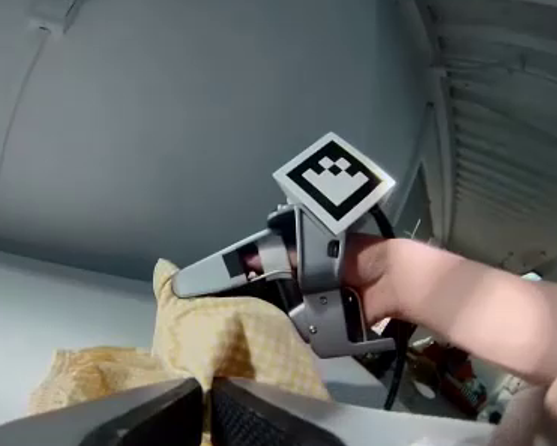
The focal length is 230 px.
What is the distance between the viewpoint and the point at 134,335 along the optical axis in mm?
260

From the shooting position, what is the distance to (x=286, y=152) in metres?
0.773

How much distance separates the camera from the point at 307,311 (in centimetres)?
16.1

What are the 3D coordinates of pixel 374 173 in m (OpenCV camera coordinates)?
(0.071, -0.037, 0.174)

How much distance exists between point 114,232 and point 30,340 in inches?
13.67

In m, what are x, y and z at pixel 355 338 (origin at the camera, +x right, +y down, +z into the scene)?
(0.064, 0.086, 0.166)

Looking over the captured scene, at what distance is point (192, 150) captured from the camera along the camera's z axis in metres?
0.547

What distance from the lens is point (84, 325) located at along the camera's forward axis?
0.218 meters

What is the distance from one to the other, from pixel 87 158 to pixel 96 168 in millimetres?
30

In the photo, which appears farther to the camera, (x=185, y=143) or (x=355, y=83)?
(x=355, y=83)

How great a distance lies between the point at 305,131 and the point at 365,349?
2.528 feet

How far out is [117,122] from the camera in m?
0.403

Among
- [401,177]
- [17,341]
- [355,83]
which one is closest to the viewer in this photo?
[17,341]

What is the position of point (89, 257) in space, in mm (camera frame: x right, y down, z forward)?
(-442, 65, 410)

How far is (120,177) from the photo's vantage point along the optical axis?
435 millimetres

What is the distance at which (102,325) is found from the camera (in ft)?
0.787

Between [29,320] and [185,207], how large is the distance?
0.451 metres

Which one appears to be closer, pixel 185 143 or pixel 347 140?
pixel 185 143

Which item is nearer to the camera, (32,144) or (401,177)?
(32,144)

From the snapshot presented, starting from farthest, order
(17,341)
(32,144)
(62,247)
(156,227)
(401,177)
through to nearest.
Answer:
(401,177) → (156,227) → (62,247) → (32,144) → (17,341)

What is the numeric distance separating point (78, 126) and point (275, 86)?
0.542 m

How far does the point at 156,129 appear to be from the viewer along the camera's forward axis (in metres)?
0.469

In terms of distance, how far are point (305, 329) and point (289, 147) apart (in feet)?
2.289
